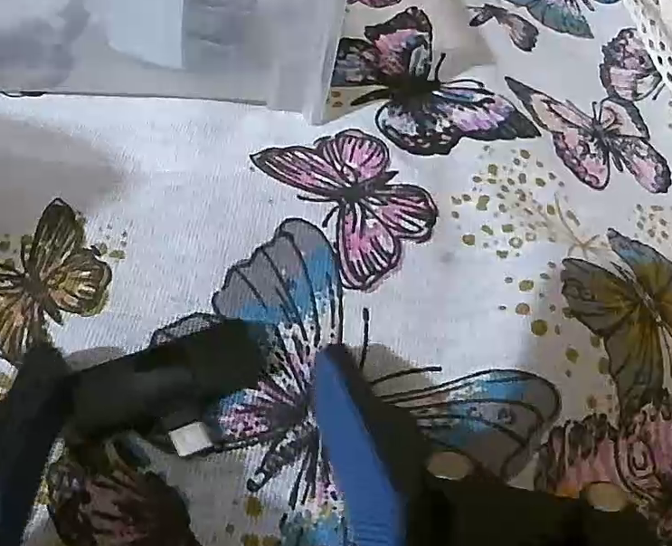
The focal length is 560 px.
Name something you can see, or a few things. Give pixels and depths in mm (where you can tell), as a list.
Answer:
- black USB stick [165,374]: 118 mm
- clear plastic bin [291,30]
- lace-edged cloth [653,256]

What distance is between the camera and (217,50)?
0.497ft

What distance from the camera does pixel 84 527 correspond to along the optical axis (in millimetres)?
97

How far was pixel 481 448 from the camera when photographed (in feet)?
0.385

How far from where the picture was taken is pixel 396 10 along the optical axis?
0.219m

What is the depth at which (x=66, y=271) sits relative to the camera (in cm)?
12.8

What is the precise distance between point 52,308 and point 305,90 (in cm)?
10.0

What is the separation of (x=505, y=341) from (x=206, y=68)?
0.378ft

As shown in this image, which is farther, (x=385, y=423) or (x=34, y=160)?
(x=34, y=160)

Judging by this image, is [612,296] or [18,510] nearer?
[18,510]

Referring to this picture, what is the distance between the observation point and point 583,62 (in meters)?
0.231

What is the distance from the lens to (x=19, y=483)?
0.236 feet

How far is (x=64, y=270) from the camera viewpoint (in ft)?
0.420

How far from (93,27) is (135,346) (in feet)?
0.306

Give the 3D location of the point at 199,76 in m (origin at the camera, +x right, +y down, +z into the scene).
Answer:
(-0.040, -0.060, 0.159)

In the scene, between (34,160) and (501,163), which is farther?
(501,163)

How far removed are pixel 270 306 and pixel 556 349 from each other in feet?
0.245

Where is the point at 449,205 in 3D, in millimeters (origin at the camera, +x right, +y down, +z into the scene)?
(34, -19, 163)
